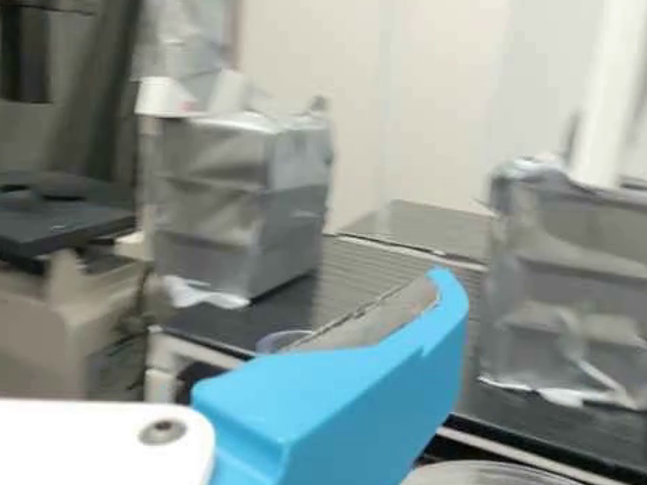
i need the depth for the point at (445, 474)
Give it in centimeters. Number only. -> 23.0
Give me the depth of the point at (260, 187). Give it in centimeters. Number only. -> 38.2
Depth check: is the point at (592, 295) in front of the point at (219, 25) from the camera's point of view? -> yes
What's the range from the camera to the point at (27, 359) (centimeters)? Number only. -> 47.7
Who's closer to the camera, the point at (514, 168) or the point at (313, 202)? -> point at (514, 168)
